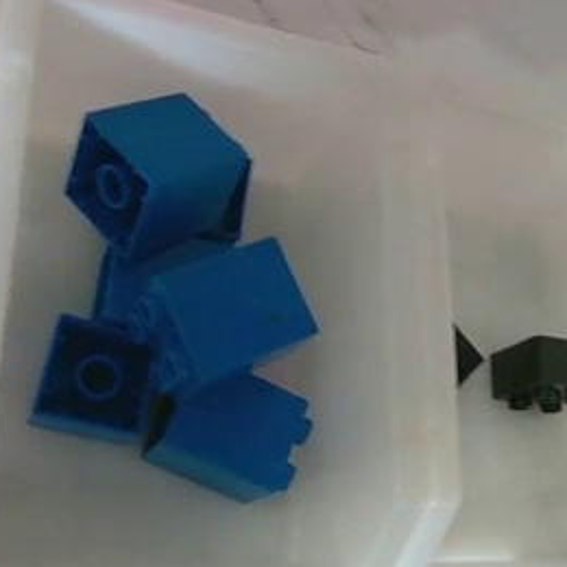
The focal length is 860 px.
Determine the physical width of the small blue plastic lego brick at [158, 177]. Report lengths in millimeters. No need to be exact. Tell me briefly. About 57 mm, judging by the image.
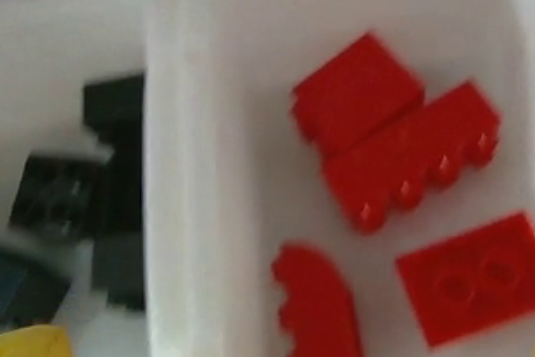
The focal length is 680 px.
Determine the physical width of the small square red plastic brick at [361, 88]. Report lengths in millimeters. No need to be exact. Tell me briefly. About 32 mm, judging by the image.
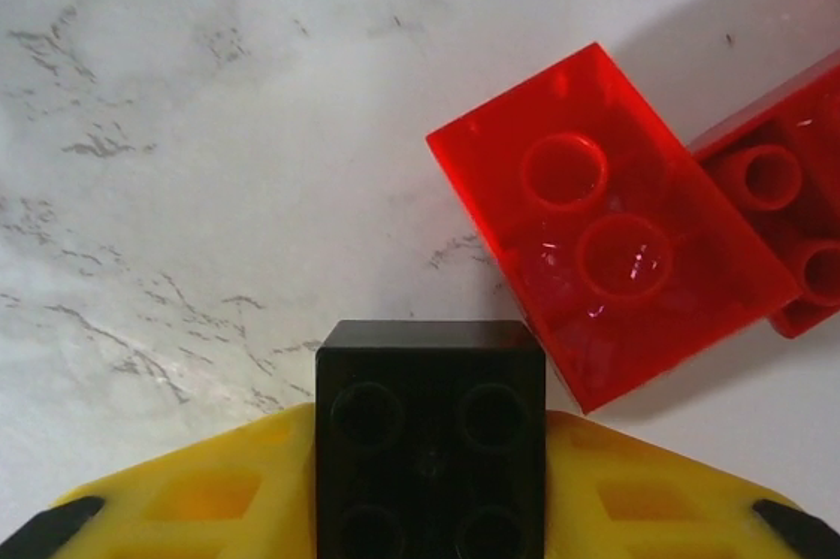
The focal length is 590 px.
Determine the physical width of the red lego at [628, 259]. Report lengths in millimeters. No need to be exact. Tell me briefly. About 32 mm, judging by the image.
